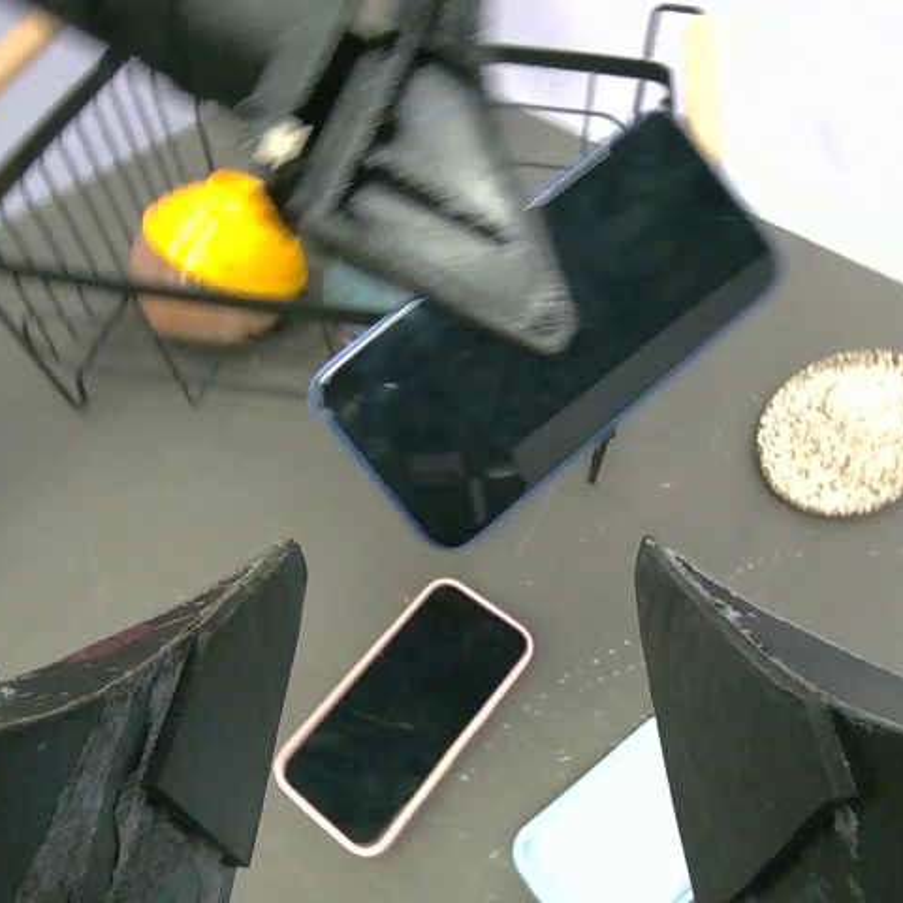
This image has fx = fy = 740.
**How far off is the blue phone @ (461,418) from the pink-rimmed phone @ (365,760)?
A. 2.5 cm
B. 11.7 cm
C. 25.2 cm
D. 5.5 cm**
C

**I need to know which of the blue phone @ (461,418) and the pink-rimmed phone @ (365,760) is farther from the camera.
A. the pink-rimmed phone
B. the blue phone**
A

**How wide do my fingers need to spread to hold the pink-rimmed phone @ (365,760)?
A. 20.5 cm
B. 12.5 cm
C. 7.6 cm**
C

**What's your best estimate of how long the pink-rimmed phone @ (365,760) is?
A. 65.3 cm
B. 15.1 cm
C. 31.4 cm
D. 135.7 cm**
B

